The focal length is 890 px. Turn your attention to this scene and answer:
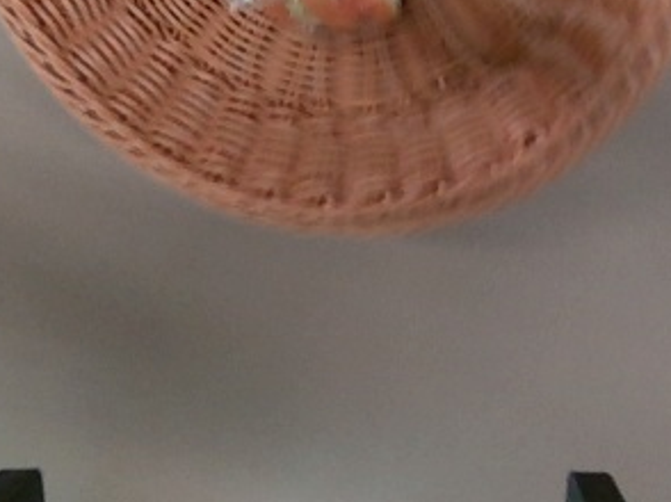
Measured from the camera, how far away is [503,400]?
456mm

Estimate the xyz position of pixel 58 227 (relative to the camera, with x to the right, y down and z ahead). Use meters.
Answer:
(-0.143, -0.013, 0.463)

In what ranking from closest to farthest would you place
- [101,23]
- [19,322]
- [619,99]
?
[619,99] < [101,23] < [19,322]

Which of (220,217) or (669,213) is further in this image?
(220,217)

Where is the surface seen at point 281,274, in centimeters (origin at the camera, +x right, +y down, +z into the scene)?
(-2.7, 1.2, 45.0)

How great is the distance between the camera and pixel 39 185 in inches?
17.93

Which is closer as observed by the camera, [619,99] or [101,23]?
[619,99]

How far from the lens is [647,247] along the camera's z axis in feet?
1.331

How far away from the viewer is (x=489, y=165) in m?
0.352

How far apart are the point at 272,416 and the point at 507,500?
135 mm

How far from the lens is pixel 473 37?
371mm

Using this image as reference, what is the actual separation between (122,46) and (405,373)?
8.37 inches

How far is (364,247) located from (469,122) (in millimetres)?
94

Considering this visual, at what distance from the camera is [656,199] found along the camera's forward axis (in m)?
0.395

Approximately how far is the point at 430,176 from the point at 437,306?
9.6 cm

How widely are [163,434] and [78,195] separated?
5.77 inches

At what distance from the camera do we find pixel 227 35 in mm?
391

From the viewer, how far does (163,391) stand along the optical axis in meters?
0.496

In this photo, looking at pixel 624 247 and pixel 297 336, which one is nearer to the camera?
pixel 624 247

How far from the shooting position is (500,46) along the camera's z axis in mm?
369

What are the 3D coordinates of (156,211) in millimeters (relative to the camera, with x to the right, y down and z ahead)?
(-89, -20, 448)

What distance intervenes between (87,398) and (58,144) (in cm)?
15.0

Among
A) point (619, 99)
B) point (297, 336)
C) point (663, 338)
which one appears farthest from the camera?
point (297, 336)
